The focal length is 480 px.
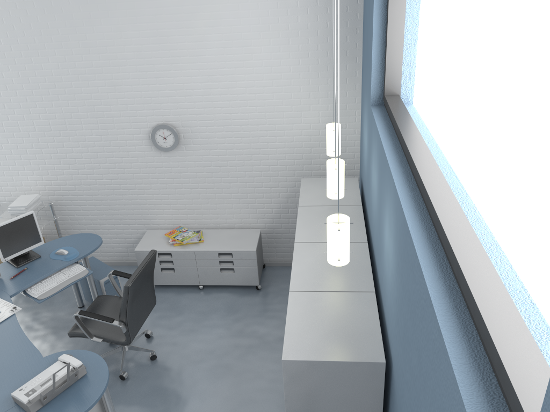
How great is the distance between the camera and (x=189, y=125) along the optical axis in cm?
460

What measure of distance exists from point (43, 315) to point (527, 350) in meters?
4.63

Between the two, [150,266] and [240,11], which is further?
[240,11]

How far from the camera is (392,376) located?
7.79ft

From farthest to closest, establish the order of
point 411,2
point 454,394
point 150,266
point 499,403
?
point 150,266 → point 411,2 → point 454,394 → point 499,403

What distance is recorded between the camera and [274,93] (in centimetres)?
438

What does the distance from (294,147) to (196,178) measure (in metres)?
1.05

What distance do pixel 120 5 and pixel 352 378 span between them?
11.8 ft

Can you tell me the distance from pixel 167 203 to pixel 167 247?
50cm

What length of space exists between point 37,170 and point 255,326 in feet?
9.23

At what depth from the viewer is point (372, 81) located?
3354mm

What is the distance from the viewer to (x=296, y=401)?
256cm

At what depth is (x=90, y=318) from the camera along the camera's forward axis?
3.59 m

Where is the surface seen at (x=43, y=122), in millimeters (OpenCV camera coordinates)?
(-2301, -834, 4728)

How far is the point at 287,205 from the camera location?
16.1 ft

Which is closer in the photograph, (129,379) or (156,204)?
(129,379)

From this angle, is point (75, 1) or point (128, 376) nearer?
point (128, 376)

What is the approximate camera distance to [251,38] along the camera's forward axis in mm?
4177

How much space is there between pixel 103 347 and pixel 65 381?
4.79 ft

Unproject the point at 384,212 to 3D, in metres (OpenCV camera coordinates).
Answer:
(0.61, 0.03, 2.66)

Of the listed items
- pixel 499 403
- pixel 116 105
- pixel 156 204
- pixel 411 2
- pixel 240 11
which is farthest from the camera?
pixel 156 204

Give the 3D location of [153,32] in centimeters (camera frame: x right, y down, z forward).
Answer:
(-108, -154, 424)

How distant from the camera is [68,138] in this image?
4.78 m
